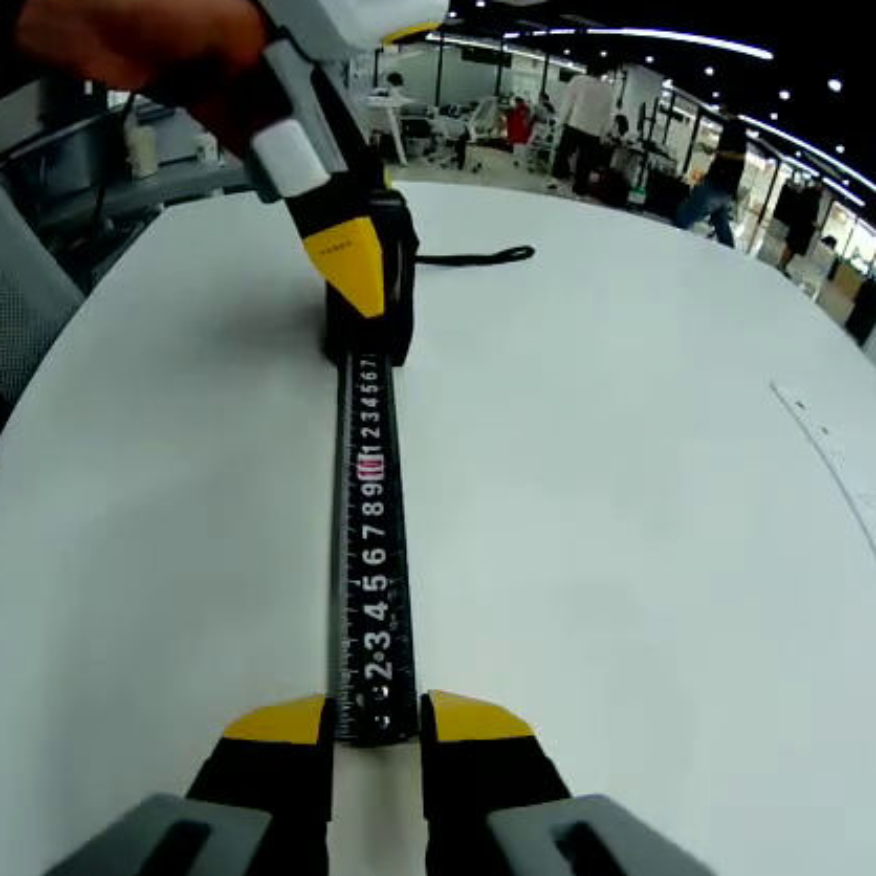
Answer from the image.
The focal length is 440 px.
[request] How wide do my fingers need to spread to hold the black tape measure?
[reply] 22mm
